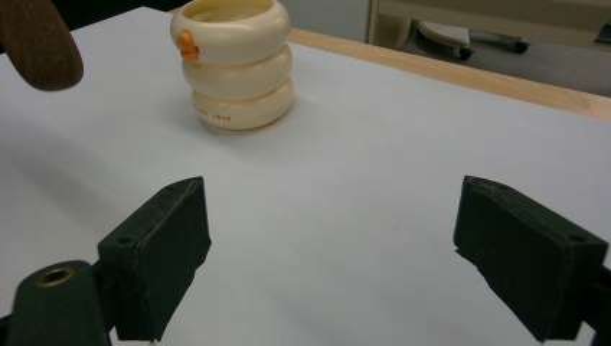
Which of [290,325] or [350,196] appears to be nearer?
[290,325]

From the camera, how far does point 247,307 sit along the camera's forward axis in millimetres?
183

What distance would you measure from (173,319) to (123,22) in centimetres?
54.3

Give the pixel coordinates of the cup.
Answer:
(232, 61)

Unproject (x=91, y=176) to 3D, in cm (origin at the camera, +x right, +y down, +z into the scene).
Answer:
(-18.1, 0.4, 26.4)

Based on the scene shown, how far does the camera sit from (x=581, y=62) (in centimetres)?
162.5

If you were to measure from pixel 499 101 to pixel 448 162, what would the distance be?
0.121 metres

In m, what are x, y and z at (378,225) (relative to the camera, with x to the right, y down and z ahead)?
(0.052, 0.037, 0.221)

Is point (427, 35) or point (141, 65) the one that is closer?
point (141, 65)

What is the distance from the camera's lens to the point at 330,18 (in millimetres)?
1492

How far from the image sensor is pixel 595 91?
143.9 cm

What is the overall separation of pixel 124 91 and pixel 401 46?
70.26 inches

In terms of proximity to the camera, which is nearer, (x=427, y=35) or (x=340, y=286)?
(x=340, y=286)

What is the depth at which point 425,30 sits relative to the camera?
1780mm

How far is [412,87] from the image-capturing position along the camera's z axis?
35.1 centimetres

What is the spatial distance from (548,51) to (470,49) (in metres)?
0.447

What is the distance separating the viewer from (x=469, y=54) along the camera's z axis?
1.710m

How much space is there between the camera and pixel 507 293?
8.0 cm
